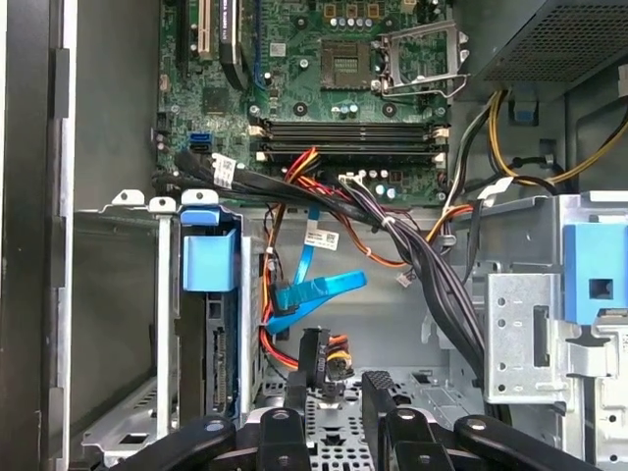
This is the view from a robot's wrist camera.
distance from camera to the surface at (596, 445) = 18 centimeters
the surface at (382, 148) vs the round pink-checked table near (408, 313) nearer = Not visible
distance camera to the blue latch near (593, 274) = 17 centimeters
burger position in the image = Not found
